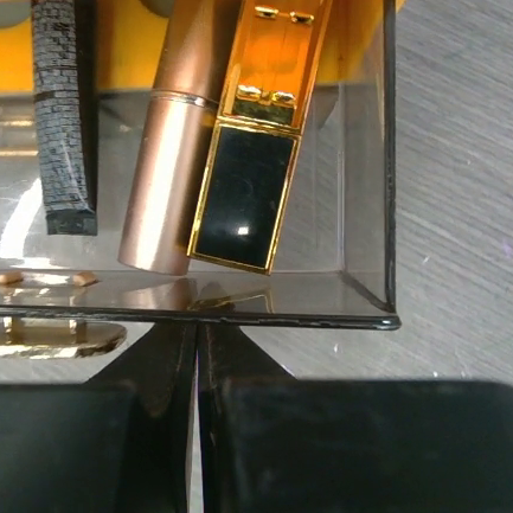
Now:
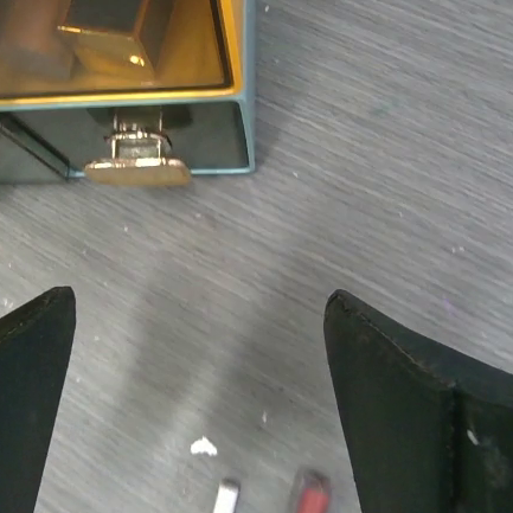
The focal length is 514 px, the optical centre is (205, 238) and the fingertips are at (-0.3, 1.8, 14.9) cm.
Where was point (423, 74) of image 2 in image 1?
[501, 13]
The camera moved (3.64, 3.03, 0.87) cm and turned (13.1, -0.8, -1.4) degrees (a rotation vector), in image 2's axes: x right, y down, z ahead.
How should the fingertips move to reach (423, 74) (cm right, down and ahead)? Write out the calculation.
Match in image 1: (501, 13)
Lens distortion: small
Without the rotation = (501, 13) rotated by (-13.1, 0.8, 1.4) degrees = (494, 148)
Parallax in y = 148 − 74 = 74 px
Pixels from centre = 148 − 238 = -90 px
Depth = (focal length × move down − pixels from centre × move ahead) / parallax = (514 × 3.03 − (-90) × 0.87) / 74 = (1557.42 − (-78.3)) / 74 = 1635.72 / 74 = 22.1 cm
Right of the camera = (x − centre x) × depth / focal length = (423 − 205) × 22.1 / 514 = 9.4 cm
Down from the camera = (y − centre y) × depth / focal length = (74 − 238) × 22.1 / 514 = -7.1 cm
From the fingertips = (right, down, depth) − fingertips = (9.4, -7.1, 22.1) − (-0.3, 1.8, 14.9) = (9.7, -8.9, 7.2) cm
Would the fingertips close on that exact spot? no
